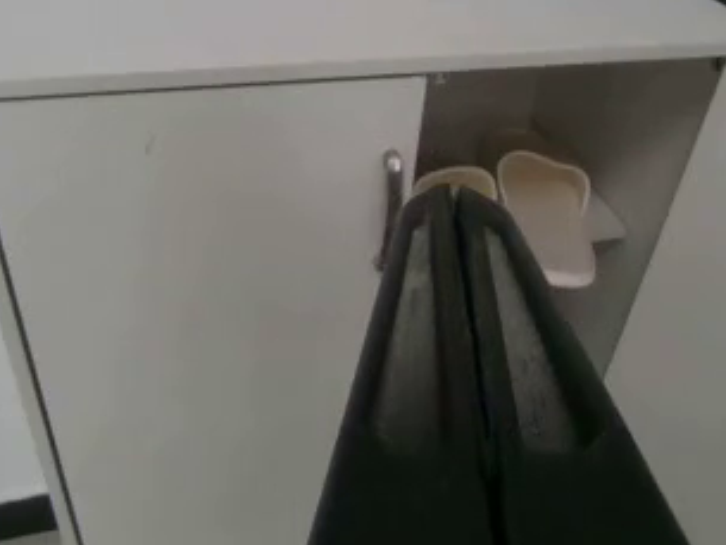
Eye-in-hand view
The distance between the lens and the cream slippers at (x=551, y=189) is 65.2 cm.
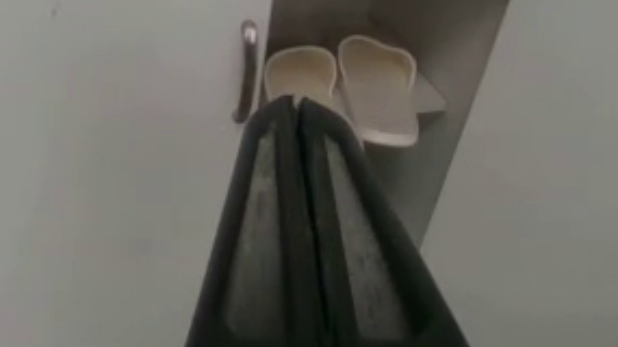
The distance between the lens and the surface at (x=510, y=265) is 74.9 cm.
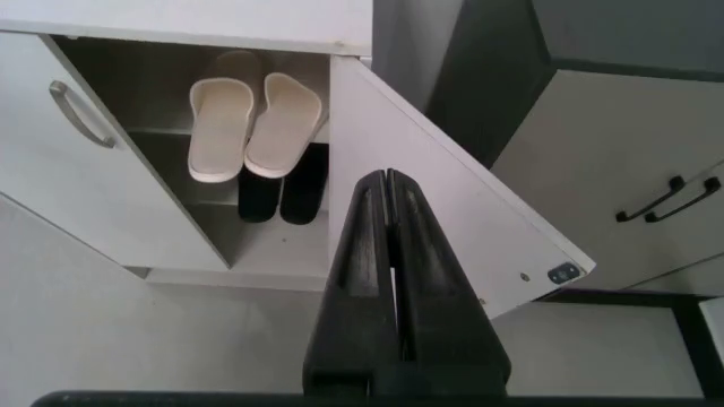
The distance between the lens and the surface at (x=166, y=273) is 105.0 cm.
